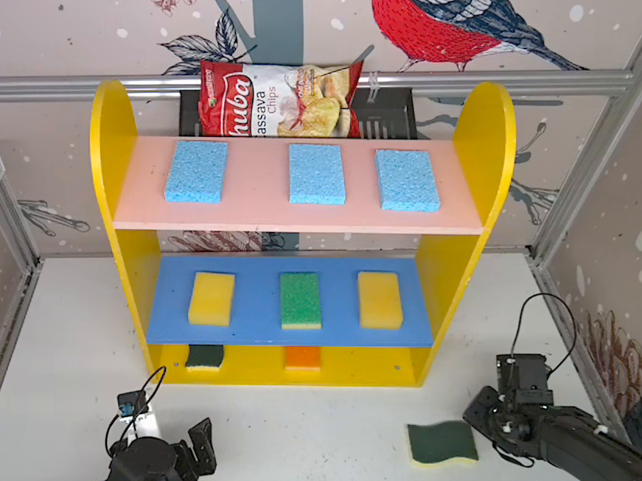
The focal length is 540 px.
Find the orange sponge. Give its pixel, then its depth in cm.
(298, 358), 102.5 cm
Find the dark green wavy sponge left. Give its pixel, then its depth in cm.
(199, 354), 102.7 cm
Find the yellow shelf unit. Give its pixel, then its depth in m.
(286, 268), 0.999 m
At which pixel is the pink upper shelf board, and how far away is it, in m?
(256, 197), 0.740 m
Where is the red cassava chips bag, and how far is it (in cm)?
(236, 99), 88.1 cm
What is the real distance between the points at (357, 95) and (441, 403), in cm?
56.9
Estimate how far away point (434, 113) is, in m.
1.007
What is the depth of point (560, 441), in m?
0.614
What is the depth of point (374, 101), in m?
0.947
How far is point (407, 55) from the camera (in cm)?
94.1
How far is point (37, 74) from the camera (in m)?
0.940
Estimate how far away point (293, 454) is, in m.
0.924
